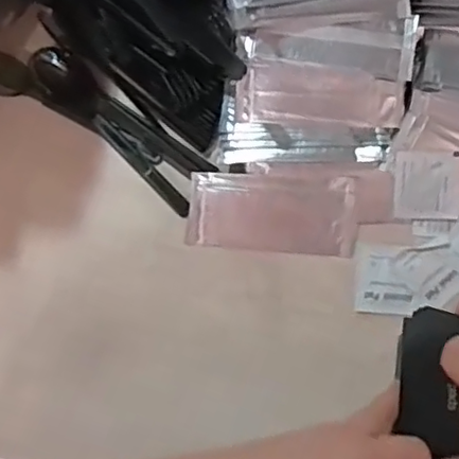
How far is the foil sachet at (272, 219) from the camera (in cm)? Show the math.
Endpoints: (190, 210), (357, 219)
Physical span ≈ 12.5 cm
Apparent span = √((357 − 190)² + (219 − 210)²) = 167 px
Focal length ≈ 650 px
Distance from the camera = focal length × physical span ÷ apparent span = 650 × 12.5 ÷ 167 = 48.7 cm
